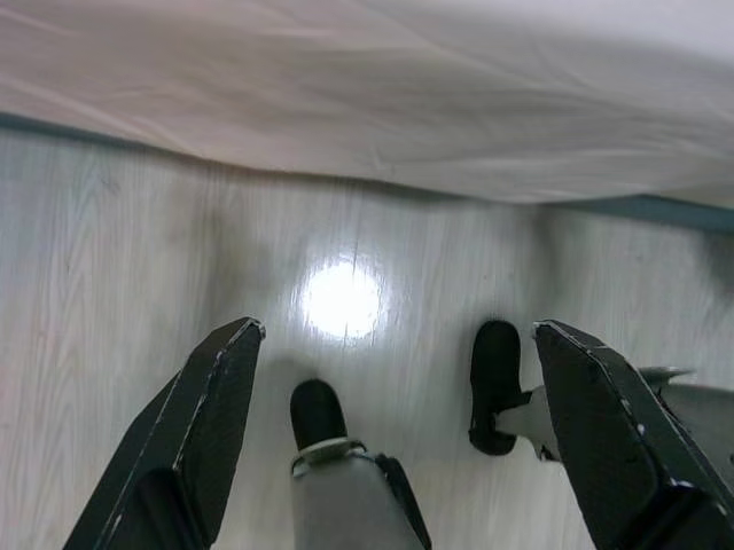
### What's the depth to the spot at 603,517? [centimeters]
roughly 8.0 centimeters

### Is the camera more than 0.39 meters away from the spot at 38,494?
yes

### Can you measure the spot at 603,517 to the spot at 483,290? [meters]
roughly 0.600 meters

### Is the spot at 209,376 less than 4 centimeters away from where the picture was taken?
no

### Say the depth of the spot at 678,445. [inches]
roughly 2.8 inches

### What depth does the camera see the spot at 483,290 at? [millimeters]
roughly 667 millimeters

